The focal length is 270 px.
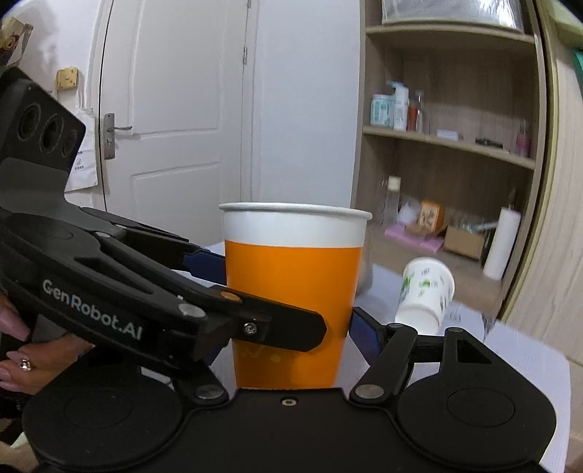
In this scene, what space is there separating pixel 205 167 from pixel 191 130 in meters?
0.213

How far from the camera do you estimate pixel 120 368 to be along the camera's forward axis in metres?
0.060

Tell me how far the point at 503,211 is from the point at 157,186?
1.336 metres

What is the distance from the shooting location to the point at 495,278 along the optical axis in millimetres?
548

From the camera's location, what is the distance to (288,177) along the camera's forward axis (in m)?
1.394

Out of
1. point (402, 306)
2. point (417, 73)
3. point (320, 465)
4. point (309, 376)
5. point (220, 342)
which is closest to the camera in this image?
point (320, 465)

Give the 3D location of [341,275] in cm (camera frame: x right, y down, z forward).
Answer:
(2.0, 0.9, 10.4)

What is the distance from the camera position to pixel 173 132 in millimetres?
1105

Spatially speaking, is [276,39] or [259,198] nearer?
[276,39]

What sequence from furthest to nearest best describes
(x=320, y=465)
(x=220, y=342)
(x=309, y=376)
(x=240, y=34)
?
(x=240, y=34)
(x=309, y=376)
(x=220, y=342)
(x=320, y=465)

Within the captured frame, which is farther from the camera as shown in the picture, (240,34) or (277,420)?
(240,34)

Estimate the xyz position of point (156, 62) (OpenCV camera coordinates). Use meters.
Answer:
(-0.602, -0.865, 0.894)

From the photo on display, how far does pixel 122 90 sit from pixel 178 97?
282mm

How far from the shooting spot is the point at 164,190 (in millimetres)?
1186

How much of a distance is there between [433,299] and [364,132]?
0.560m

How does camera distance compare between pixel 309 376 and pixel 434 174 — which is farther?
pixel 434 174

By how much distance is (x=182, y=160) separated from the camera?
119.2cm

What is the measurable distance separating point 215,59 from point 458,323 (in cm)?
146.0

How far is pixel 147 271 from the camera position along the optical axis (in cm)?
7.9

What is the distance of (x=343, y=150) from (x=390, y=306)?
95.5 centimetres

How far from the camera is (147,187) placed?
3.656 ft

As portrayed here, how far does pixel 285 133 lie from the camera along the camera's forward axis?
51.77 inches

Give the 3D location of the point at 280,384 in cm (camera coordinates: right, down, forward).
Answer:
(-0.4, 5.8, 11.0)
